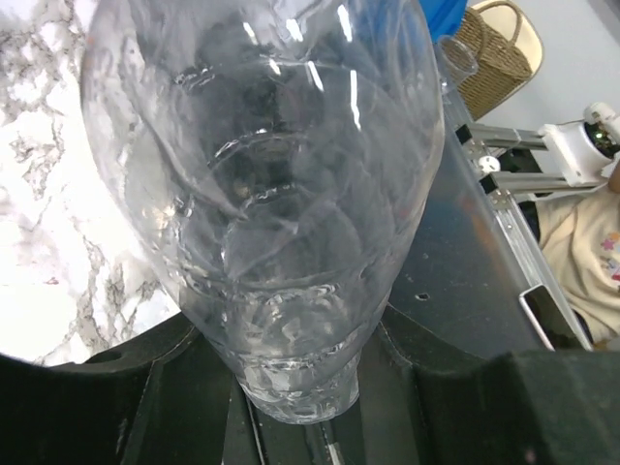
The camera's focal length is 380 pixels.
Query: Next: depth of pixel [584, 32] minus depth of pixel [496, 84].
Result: about 41.2 centimetres
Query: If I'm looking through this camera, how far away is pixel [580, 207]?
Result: about 88.6 centimetres
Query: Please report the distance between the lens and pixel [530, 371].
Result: about 3.3 centimetres
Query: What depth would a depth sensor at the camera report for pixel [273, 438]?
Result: about 34.6 centimetres
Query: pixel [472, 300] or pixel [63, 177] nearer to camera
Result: pixel [63, 177]
